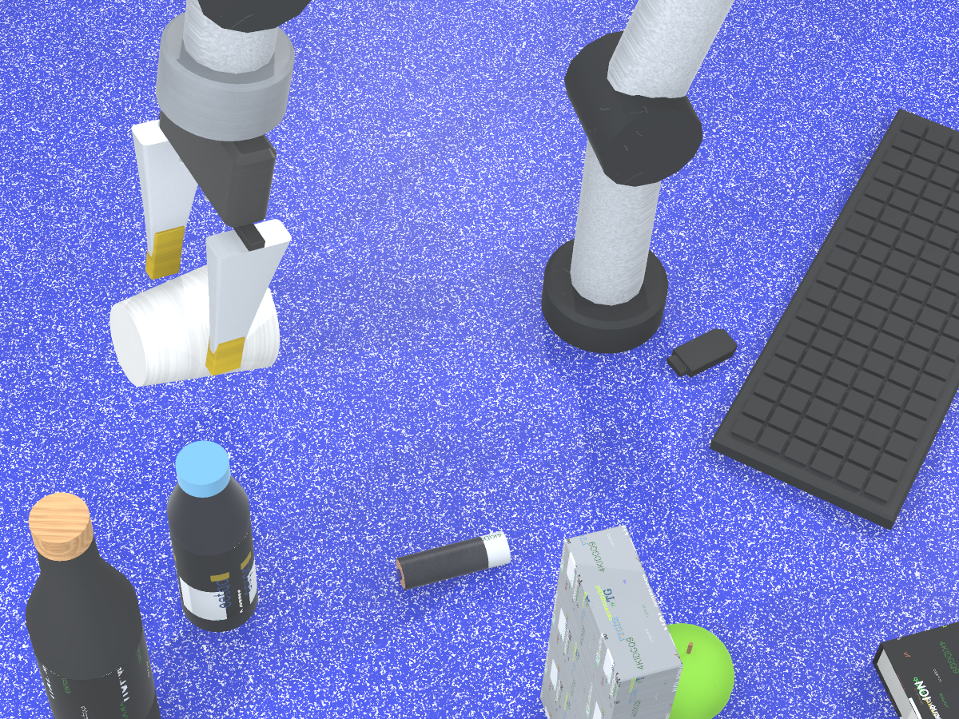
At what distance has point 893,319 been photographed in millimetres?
1323

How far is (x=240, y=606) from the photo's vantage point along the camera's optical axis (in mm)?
1156

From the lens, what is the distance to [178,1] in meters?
1.510

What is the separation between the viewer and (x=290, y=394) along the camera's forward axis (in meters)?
1.282

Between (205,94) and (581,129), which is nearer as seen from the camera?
(205,94)

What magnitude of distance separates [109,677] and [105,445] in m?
0.257

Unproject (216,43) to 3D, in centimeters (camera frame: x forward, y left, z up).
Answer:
(101.8, 14.2, 17.0)

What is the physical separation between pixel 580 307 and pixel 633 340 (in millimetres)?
45

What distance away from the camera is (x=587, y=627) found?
0.997 m

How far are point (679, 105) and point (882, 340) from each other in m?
0.270

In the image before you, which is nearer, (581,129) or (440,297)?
(440,297)

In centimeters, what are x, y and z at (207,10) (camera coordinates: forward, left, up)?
(98.2, 14.1, 18.1)

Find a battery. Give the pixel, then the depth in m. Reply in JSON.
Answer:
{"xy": [453, 560], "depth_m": 1.186}

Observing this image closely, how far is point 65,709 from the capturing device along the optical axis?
1.055 meters

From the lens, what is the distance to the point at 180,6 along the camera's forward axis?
1.506 m

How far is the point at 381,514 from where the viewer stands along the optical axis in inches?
48.32

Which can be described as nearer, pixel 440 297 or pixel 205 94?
pixel 205 94

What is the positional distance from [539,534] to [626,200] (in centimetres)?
22.3

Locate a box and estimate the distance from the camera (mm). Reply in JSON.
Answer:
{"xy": [607, 636], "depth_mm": 971}
